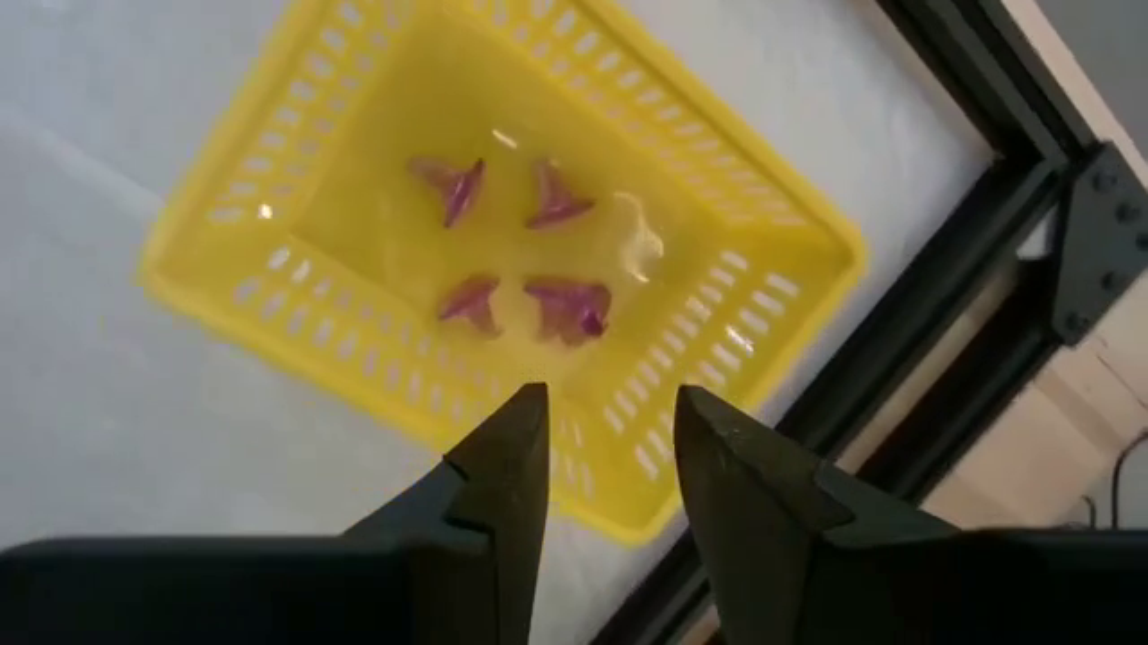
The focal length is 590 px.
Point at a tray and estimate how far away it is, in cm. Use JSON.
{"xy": [754, 341], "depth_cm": 17.6}
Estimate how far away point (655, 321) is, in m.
0.211
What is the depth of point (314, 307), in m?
0.163
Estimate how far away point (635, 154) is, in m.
0.192
